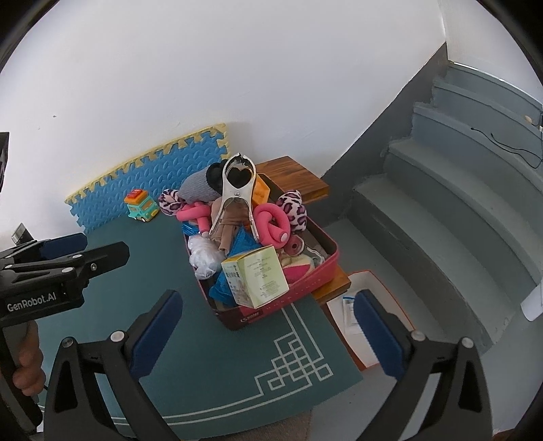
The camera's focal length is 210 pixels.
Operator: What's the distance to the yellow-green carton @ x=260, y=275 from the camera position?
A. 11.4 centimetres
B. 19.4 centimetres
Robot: B.
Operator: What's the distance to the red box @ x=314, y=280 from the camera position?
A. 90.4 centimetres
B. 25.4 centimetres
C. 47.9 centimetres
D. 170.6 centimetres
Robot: B.
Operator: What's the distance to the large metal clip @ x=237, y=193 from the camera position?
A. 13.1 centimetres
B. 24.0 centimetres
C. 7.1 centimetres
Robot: B.
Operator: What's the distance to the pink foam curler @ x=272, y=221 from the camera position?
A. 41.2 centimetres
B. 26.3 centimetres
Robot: B.
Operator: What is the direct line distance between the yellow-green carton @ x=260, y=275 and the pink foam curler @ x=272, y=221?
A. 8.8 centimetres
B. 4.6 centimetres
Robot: A.
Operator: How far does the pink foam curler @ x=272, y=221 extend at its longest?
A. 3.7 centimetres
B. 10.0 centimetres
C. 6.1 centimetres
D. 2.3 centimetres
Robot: C.
